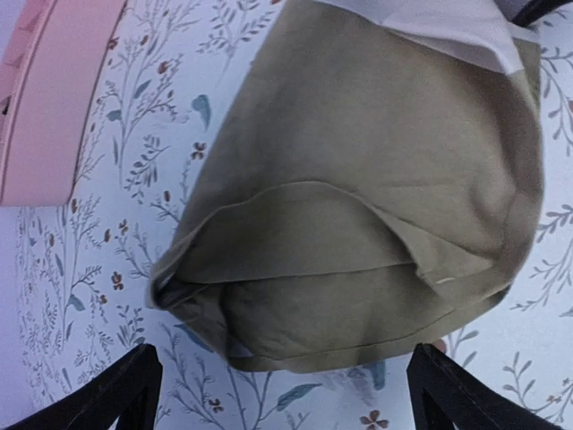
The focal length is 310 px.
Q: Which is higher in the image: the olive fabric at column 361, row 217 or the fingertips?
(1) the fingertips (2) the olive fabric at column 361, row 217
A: 2
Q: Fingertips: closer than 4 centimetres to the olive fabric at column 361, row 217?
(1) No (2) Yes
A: 1
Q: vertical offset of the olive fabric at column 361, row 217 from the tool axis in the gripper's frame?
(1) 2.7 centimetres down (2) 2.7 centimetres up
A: 2
